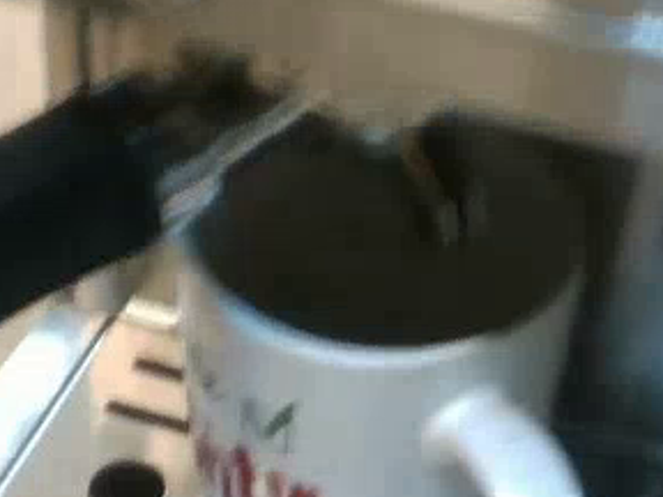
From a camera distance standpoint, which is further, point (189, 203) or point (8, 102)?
point (8, 102)

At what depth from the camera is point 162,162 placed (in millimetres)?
215

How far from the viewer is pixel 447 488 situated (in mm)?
273

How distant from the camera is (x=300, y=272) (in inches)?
10.33

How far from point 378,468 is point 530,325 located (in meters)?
0.04

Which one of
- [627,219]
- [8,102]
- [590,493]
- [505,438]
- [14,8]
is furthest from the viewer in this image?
[14,8]

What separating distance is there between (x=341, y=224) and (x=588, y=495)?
0.384 feet

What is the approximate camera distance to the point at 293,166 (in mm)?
273

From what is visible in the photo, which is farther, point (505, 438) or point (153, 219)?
point (505, 438)

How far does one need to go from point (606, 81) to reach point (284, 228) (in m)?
0.11

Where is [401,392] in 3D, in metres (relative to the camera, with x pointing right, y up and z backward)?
(0.013, -0.026, -0.252)

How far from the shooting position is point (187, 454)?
1.147ft

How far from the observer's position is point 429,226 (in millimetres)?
263

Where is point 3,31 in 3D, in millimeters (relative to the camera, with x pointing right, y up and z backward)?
(-130, 86, -582)

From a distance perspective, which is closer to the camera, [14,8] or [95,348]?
[95,348]

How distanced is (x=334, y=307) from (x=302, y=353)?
0.46 inches

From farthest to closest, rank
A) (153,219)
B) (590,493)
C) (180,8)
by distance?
(590,493), (153,219), (180,8)

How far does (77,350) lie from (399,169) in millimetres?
148

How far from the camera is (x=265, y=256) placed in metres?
0.27

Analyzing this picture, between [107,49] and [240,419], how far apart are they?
92 mm

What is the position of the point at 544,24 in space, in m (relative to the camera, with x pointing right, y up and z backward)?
(0.025, 0.026, -0.165)

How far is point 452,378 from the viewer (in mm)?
252

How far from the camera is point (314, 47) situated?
0.18 meters
